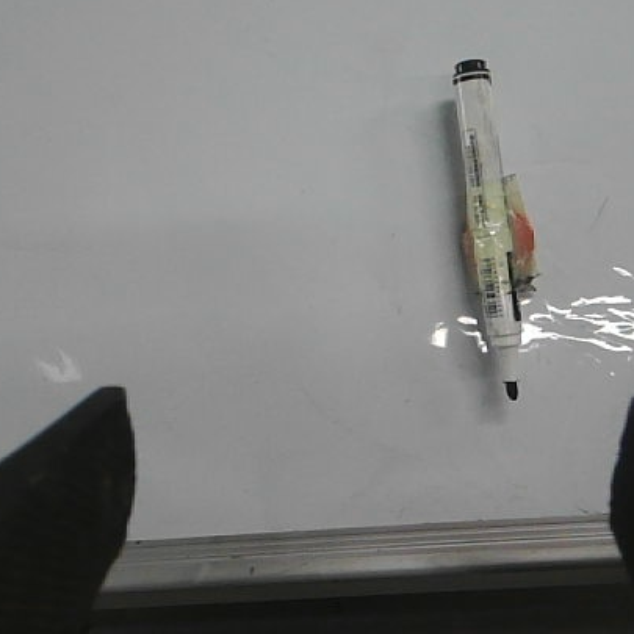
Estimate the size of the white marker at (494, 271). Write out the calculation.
Actual span ≈ 13.8 cm
Edge pixels: (467, 60), (511, 398)
Apparent span = sqrt((511 - 467)^2 + (398 - 60)^2) = 341 px
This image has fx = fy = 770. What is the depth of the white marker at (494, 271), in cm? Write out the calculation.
Distance = focal length * actual span / apparent span = 770 * 13.8 / 341 = 31.2 cm
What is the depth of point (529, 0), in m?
0.339
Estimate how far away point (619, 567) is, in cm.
31.9
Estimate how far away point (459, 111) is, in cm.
31.8
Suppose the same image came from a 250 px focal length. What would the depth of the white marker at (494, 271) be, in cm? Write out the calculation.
Distance = focal length * actual span / apparent span = 250 * 13.8 / 341 = 10.1 cm
